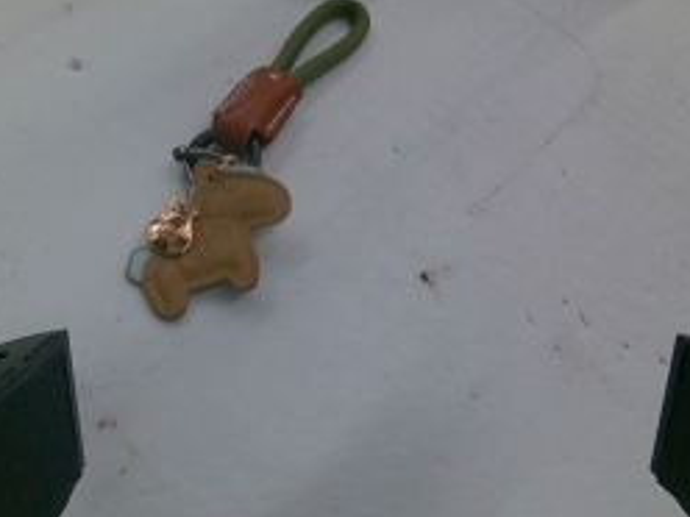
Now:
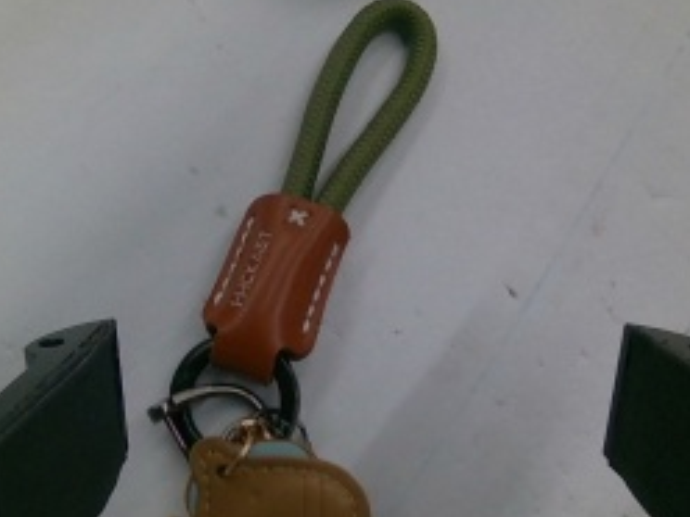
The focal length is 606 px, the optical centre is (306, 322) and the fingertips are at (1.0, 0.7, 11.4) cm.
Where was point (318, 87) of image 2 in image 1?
[298, 28]
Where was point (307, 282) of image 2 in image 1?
[274, 106]
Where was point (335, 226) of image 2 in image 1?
[295, 87]
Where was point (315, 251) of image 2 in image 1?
[281, 95]
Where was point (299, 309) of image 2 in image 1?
[267, 117]
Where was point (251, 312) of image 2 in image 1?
[240, 113]
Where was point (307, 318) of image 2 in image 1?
[271, 123]
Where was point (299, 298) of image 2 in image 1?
[267, 112]
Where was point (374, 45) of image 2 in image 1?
[333, 23]
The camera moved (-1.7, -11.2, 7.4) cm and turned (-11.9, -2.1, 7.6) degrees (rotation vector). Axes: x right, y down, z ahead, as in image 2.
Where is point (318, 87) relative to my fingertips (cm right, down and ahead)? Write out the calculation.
Match in image 1: (298, 28)
Lens distortion: small
Without the rotation = (298, 28) rotated by (11.9, 2.1, -7.6) degrees = (267, -144)
Shift in y = -144 - 87 = -231 px
Pixels from centre = -144 - 322 = -466 px
Depth = (focal length × move down - pixels from centre × move ahead) / shift = (606 × (-11.2) - (-466) × 7.4) / (-231) = (-6787.2 - (-3448.4)) / (-231) = -3338.8 / (-231) = 14.5 cm
Right of the camera = (x - centre x) × depth / focal length = (318 - 306) × 14.5 / 606 = 0.3 cm
Down from the camera = (y - centre y) × depth / focal length = (87 - 322) × 14.5 / 606 = -5.6 cm
From the fingertips = (right, down, depth) - fingertips = (0.3, -5.6, 14.5) - (1.0, 0.7, 11.4) = (-0.7, -6.3, 3.1) cm
Is that point where the fingertips would close? no
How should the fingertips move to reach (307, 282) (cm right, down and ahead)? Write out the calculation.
Match in image 1: (274, 106)
Lens distortion: small
Without the rotation = (274, 106) rotated by (11.9, 2.1, -7.6) degrees = (254, -43)
Shift in y = -43 - 282 = -325 px
Pixels from centre = -43 - 322 = -365 px
Depth = (focal length × move down - pixels from centre × move ahead) / shift = (606 × (-11.2) - (-365) × 7.4) / (-325) = (-6787.2 - (-2701)) / (-325) = -4086.2 / (-325) = 12.6 cm
Right of the camera = (x - centre x) × depth / focal length = (307 - 306) × 12.6 / 606 = 0.0 cm
Down from the camera = (y - centre y) × depth / focal length = (282 - 322) × 12.6 / 606 = -0.8 cm
From the fingertips = (right, down, depth) - fingertips = (0.0, -0.8, 12.6) - (1.0, 0.7, 11.4) = (-1.0, -1.5, 1.2) cm
Is that point where the fingertips would close? no
